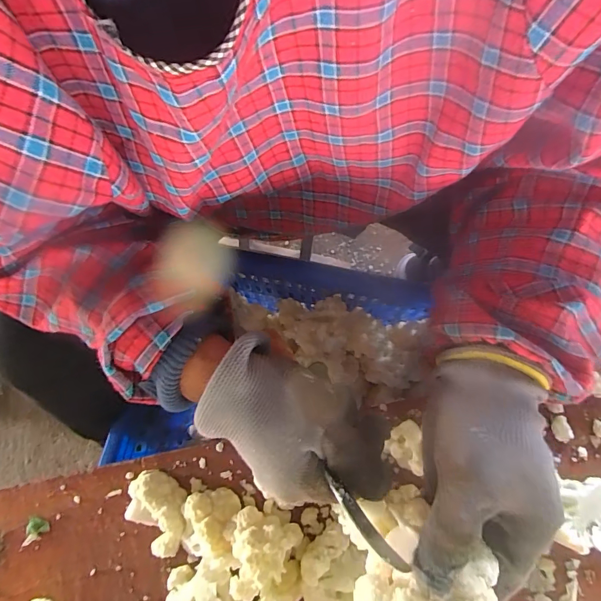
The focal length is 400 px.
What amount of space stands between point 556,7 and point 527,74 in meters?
0.025

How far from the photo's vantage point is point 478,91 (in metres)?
0.187

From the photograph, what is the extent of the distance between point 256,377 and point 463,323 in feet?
0.387

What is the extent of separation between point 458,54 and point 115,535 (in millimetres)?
402

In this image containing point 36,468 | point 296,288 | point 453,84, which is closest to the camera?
point 453,84

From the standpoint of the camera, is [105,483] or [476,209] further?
[105,483]

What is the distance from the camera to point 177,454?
0.344 m

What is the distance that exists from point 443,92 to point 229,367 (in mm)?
183

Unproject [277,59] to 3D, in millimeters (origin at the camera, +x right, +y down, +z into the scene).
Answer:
(-11, -116, 192)

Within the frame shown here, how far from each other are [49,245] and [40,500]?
0.228m

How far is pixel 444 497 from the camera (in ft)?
0.649

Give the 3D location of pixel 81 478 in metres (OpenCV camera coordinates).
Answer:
(-0.184, 0.150, 0.336)

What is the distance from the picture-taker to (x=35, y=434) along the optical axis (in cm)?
71.2

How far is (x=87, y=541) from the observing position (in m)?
0.323

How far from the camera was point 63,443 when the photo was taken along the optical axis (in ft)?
2.315

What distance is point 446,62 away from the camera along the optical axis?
19.4cm

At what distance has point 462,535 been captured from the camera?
7.46 inches

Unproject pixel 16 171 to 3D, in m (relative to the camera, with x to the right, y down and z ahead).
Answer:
(-0.115, -0.052, 0.162)

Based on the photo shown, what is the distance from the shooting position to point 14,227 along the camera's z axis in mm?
171

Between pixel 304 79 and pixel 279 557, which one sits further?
pixel 279 557

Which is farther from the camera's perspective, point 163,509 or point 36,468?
point 36,468

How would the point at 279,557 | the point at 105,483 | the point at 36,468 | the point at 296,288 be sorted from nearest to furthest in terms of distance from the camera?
the point at 279,557
the point at 105,483
the point at 296,288
the point at 36,468

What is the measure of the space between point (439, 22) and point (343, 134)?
2.72 inches
